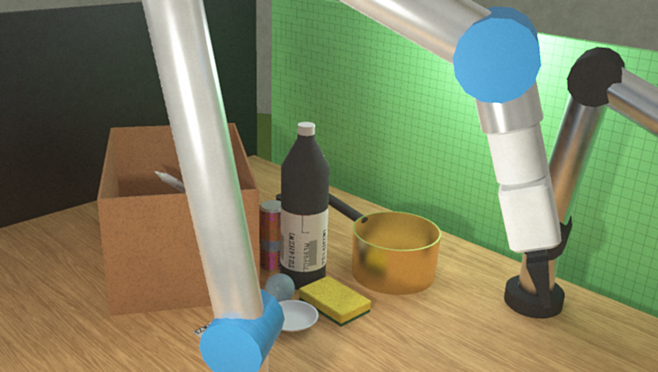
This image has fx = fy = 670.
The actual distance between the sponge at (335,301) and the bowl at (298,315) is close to 0.07 m.
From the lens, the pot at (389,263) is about 1.22 m away.
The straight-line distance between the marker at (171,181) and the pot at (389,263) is 0.46 m.
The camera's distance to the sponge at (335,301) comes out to 1.17 m.
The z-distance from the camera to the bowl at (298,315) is 1.16 m.
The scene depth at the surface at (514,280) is 1.24 m.
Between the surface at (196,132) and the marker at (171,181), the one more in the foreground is the surface at (196,132).
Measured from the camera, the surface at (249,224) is 1.15 m away.
